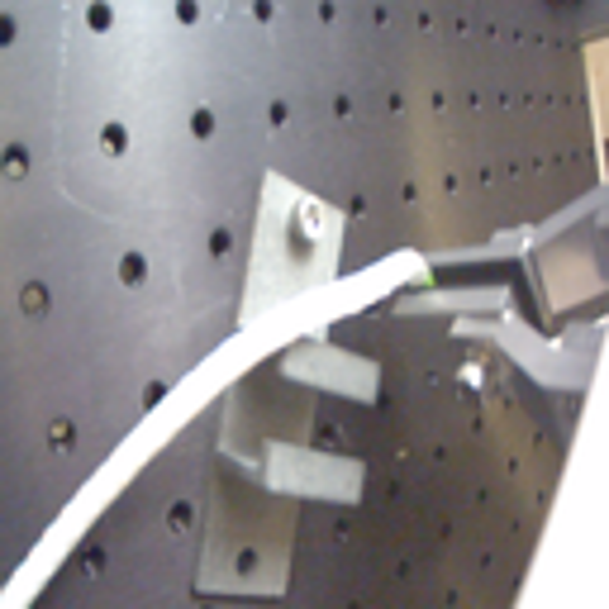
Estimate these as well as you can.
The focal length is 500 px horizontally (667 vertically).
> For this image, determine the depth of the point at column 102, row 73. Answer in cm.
11.6 centimeters.
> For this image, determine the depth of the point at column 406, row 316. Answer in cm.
12.8 centimeters.
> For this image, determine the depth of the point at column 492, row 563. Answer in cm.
21.6 centimeters.
